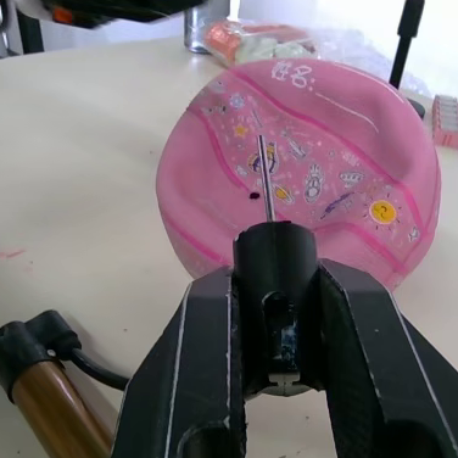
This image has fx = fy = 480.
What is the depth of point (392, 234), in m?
0.24
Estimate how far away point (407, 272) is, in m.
0.26
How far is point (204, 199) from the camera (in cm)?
28.2
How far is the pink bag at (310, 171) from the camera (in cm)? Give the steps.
Physical size ≈ 15.7 cm
Edge pixels: (160, 162), (440, 180)
Size in the image = sqrt((440 - 160)^2 + (180 - 162)^2) = 281 px
Depth = focal length * physical size / size in the image = 480 * 15.7 / 281 = 26.8 cm
